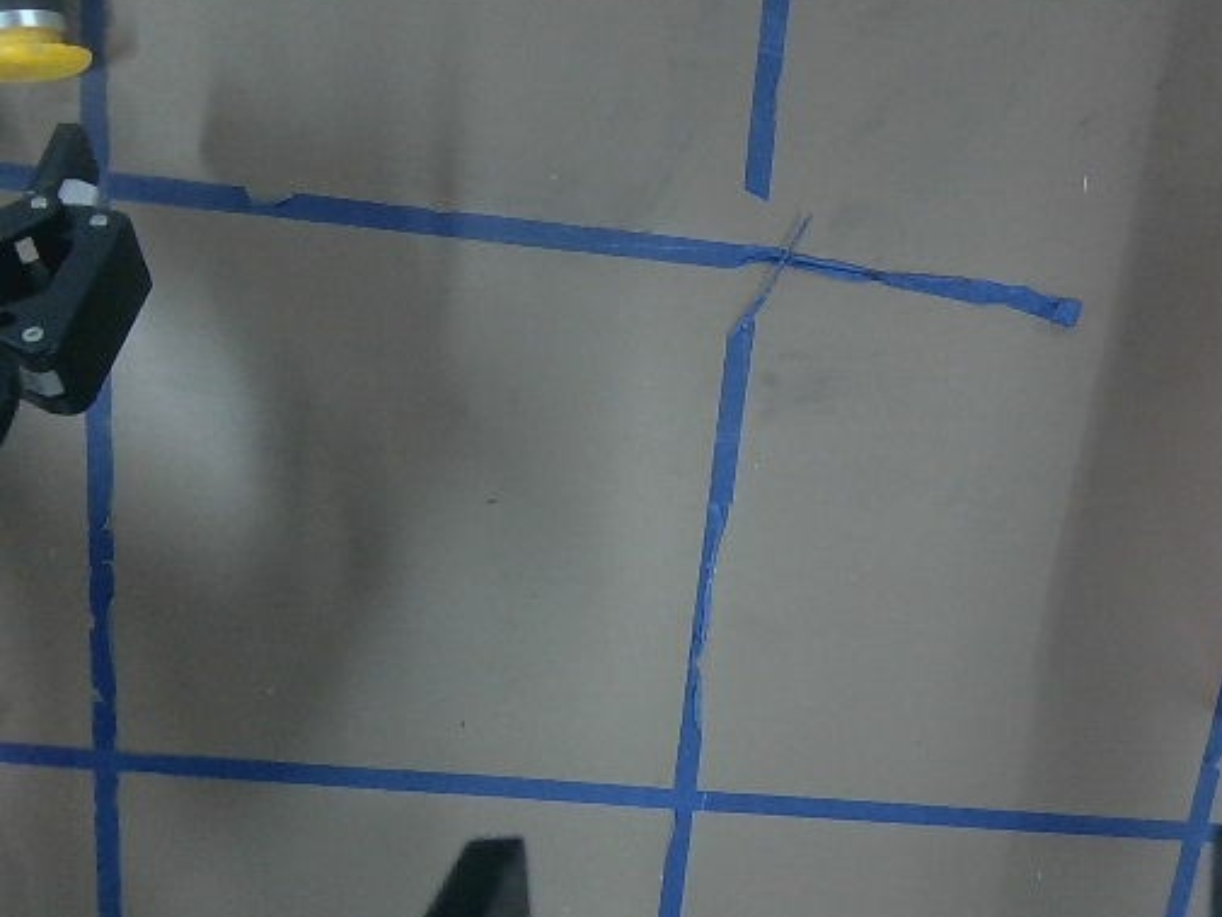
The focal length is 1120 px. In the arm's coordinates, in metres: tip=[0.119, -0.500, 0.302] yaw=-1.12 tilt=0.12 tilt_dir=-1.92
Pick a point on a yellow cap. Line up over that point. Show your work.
Yellow cap: at (35, 52)
Going straight down, the gripper lands at: (752, 458)
Gap right in the picture ≈ -0.236 m
Gap up in the picture ≈ 0.154 m
Picture right, in the arm's axes = (cos(yaw), sin(yaw)) = (cos(-1.12), sin(-1.12)) = (0.436, -0.900)
Picture up, in the arm's axes = (-sin(yaw), cos(yaw)) = (0.900, 0.436)
Move = gap right × picture right + gap up × picture up = -0.236 × (0.436, -0.900) + 0.154 × (0.900, 0.436) = (0.036, 0.280) m
Goal = tip + move = (0.119, -0.500) + (0.036, 0.280) = (0.155, -0.220) m
Distance to move = √(0.036² + 0.280²) = 0.282 m
Lined up before moving (within 0.02 m)? 0.282 ≥ 0.02, so no
